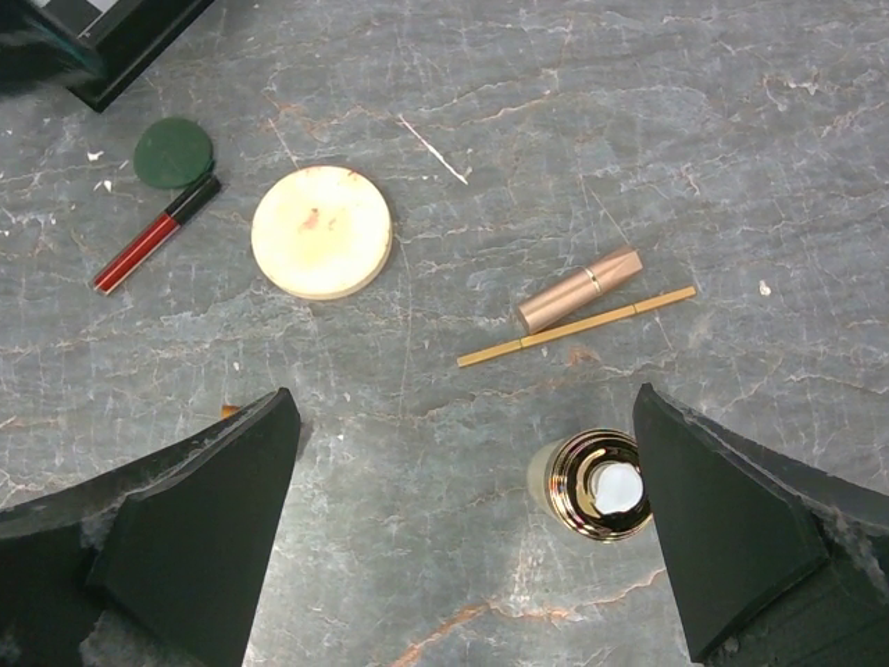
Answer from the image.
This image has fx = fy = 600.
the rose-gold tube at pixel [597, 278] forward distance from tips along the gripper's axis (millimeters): 172
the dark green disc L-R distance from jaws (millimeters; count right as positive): -197
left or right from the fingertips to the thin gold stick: right
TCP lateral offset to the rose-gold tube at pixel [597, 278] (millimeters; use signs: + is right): 78
